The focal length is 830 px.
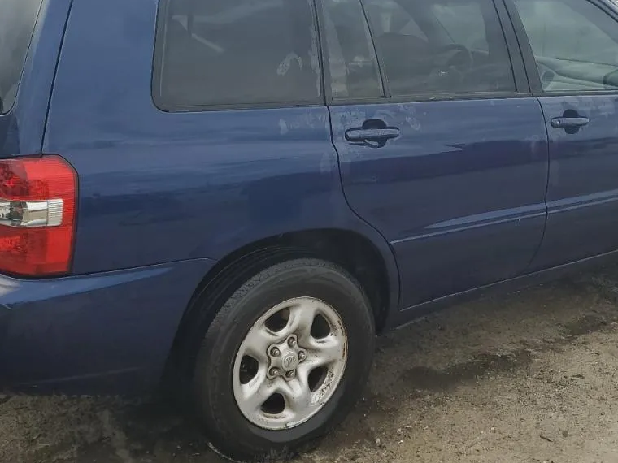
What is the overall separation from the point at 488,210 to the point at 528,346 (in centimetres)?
96

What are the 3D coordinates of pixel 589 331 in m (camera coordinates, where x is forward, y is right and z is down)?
(4.18, 1.42, 0.51)

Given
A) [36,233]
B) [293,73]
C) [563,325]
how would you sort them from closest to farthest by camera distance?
1. [36,233]
2. [293,73]
3. [563,325]

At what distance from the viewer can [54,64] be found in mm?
2488

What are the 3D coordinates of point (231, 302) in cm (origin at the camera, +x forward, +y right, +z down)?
(275, -25, 23)

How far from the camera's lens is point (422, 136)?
10.2ft

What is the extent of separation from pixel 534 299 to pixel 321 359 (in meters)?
1.99

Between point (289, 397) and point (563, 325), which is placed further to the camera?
point (563, 325)

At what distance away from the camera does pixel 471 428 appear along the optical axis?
324 cm

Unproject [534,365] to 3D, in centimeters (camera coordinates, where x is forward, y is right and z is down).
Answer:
(379, 103, 61)

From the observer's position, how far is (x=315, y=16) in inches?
118

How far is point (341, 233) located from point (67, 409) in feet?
4.35

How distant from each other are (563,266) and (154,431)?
1956mm

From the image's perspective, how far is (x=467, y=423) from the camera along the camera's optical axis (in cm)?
328

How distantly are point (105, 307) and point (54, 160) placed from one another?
0.47 meters

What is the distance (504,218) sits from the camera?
342 cm

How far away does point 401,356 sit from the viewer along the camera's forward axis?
3876 mm

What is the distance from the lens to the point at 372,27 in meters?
3.12

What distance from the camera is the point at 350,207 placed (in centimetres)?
295

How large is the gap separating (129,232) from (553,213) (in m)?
1.93

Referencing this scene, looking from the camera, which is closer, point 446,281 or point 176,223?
point 176,223

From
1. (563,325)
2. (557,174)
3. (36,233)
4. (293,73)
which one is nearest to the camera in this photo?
(36,233)

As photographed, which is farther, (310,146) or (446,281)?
(446,281)
